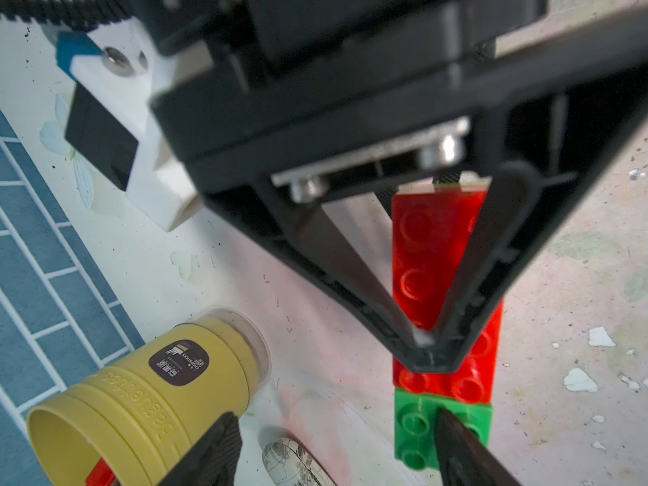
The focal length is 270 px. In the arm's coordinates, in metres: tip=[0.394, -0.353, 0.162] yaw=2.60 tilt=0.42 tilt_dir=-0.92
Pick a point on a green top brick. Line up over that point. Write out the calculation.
Green top brick: at (416, 424)
Spot straight below the gripper: (404, 267)
Offset right in the picture ≈ 0.027 m
Offset up in the picture ≈ -0.006 m
Picture right, in the arm's axes = (cos(yaw), sin(yaw)) = (cos(2.60), sin(2.60)) = (-0.857, 0.516)
Picture up, in the arm's axes = (-sin(yaw), cos(yaw)) = (-0.516, -0.857)
Move = offset right × picture right + offset up × picture up = 0.027 × (-0.857, 0.516) + (-0.006) × (-0.516, -0.857) = (-0.020, 0.019) m
Target = tip + move = (0.394, -0.353) + (-0.020, 0.019) = (0.374, -0.334) m
Distance to move = √((-0.020)² + 0.019²) = 0.028 m
Already lined up (within 0.02 m)? 0.028 ≥ 0.02, so no
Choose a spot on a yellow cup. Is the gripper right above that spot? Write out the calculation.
Yellow cup: at (145, 400)
Spot straight below the gripper: (404, 267)
Offset right in the picture ≈ -0.145 m
Offset up in the picture ≈ -0.060 m
Picture right, in the arm's axes = (cos(yaw), sin(yaw)) = (cos(2.60), sin(2.60)) = (-0.857, 0.516)
Picture up, in the arm's axes = (-sin(yaw), cos(yaw)) = (-0.516, -0.857)
Move = offset right × picture right + offset up × picture up = -0.145 × (-0.857, 0.516) + (-0.060) × (-0.516, -0.857) = (0.155, -0.023) m
Target = tip + move = (0.394, -0.353) + (0.155, -0.023) = (0.549, -0.376) m
Distance to move = √(0.155² + (-0.023)²) = 0.157 m
Lined up (within 0.02 m)? 0.157 ≥ 0.02, so no
